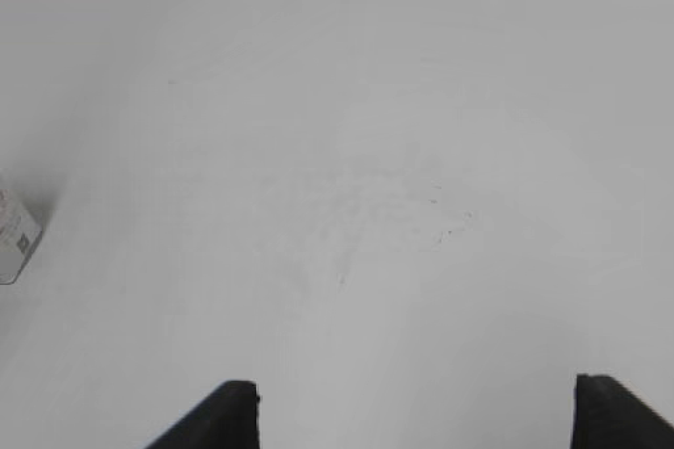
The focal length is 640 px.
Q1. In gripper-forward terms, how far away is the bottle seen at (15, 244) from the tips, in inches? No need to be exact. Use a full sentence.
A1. Measured along the approach axis, the fingertips are short of the bottle seen at (15, 244) by 12 inches.

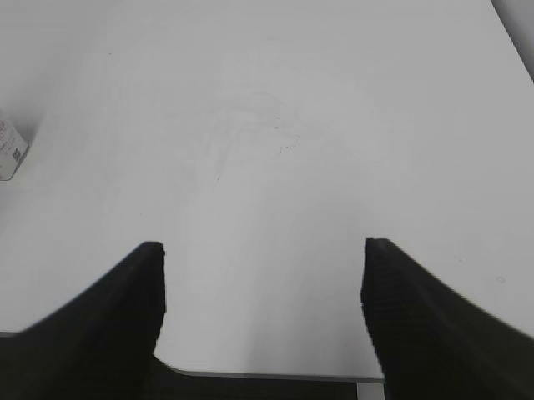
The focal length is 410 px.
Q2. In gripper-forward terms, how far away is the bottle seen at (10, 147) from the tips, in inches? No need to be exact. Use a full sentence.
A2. Measured along the approach axis, the fingertips are short of the bottle seen at (10, 147) by 12 inches.

